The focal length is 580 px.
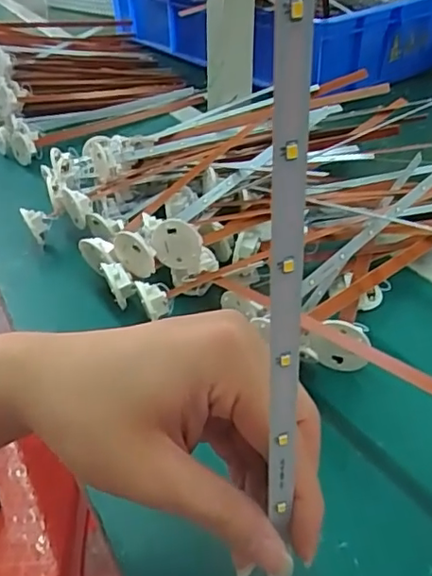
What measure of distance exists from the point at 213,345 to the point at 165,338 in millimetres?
18

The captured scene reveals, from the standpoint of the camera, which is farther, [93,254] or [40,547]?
[40,547]

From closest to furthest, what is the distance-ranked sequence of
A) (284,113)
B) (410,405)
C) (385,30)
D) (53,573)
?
1. (284,113)
2. (410,405)
3. (53,573)
4. (385,30)

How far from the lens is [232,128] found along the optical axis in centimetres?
58.5

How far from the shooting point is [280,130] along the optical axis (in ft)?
0.449

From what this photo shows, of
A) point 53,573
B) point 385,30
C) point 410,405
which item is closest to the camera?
point 410,405

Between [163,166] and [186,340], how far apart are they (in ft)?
1.198

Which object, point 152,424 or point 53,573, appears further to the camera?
point 53,573

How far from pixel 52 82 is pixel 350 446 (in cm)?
69.8

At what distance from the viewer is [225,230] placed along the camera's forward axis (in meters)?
0.468

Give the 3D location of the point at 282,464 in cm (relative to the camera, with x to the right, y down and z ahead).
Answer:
(2.2, 5.9, 20.6)

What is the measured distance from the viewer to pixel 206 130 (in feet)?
1.938

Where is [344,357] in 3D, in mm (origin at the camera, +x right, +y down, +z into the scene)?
(83, 44, 391)

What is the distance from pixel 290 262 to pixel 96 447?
0.100 m

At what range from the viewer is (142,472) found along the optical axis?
21.0 centimetres

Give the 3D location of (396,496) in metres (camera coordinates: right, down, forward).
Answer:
(0.094, 0.108, 0.325)

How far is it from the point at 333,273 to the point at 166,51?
2.469ft

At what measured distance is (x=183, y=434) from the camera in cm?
21.8

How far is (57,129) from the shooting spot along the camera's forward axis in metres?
0.726

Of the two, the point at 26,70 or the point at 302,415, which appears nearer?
the point at 302,415

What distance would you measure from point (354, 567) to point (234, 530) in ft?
0.361

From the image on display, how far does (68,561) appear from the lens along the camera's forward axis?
0.606m

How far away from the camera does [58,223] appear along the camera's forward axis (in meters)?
0.525
